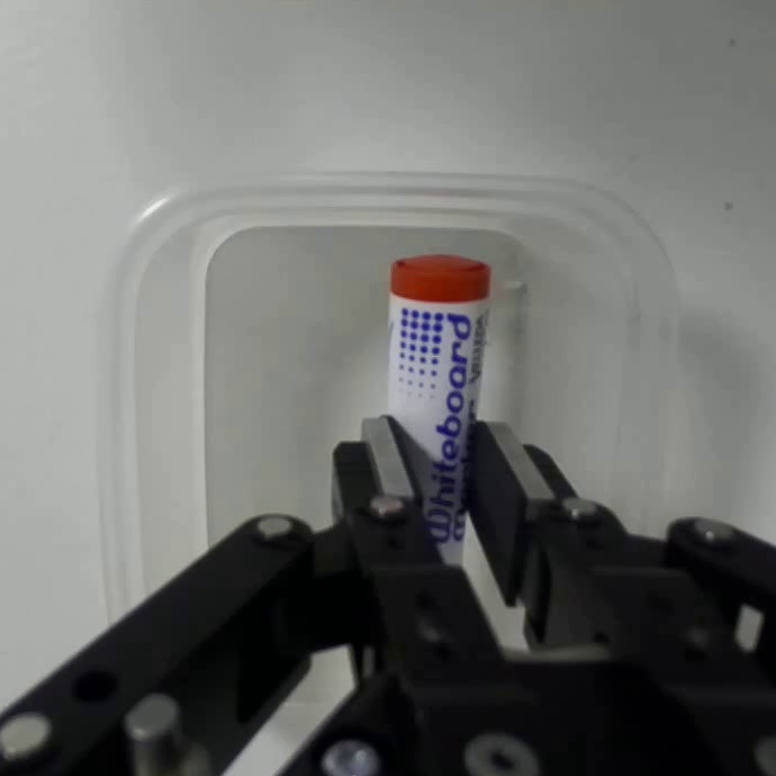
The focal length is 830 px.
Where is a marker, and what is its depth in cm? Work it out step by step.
Pixel: (438, 358)
Edge pixels: (388, 401), (473, 408)
Size in the image = sqrt((473 - 388)^2 + (408 - 401)^2) = 85 px
Real size: about 1.7 cm
Distance from the camera = focal length * real size / size in the image = 830 * 1.7 / 85 = 16.6 cm
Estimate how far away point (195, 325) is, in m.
0.215
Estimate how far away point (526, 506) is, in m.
0.135
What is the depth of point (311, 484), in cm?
23.0
